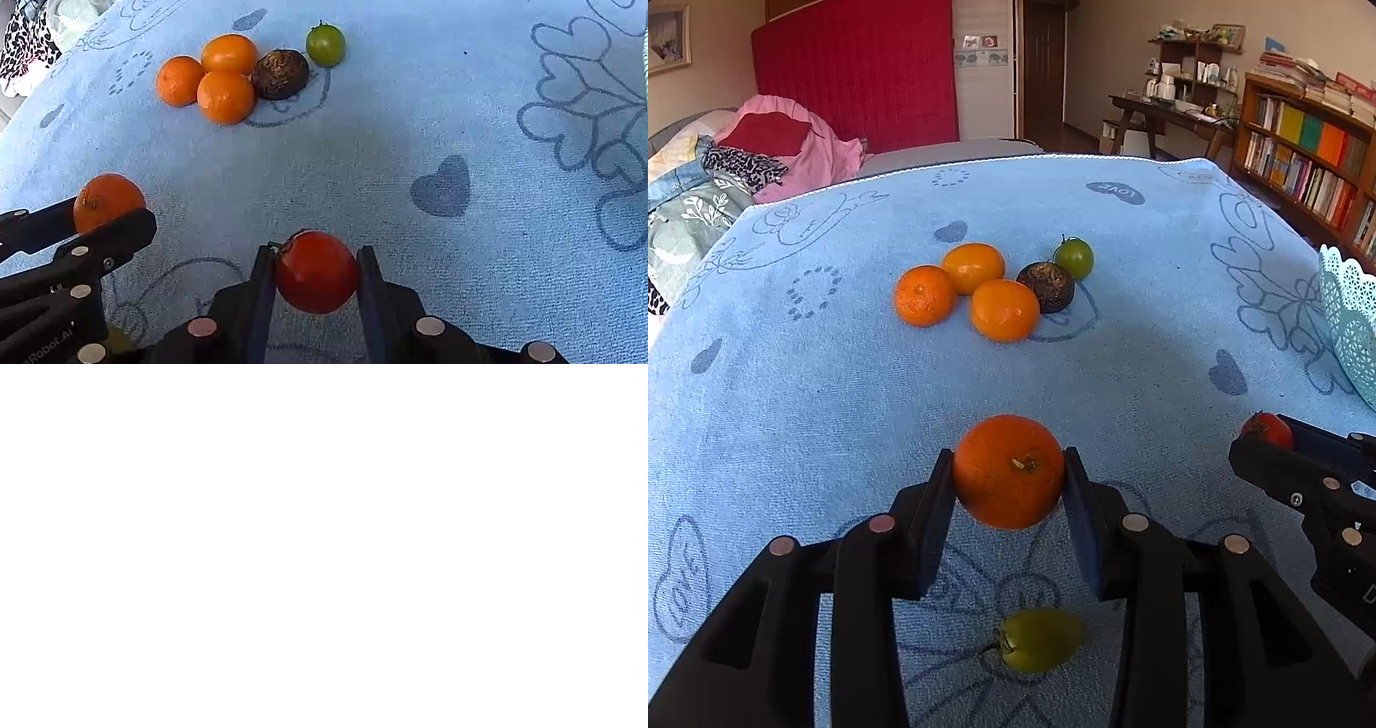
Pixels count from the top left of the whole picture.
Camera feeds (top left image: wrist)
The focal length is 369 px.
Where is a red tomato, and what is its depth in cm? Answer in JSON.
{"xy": [316, 271], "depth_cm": 10.8}
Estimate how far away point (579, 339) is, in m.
0.111
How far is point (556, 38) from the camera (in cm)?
22.1
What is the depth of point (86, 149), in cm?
26.8
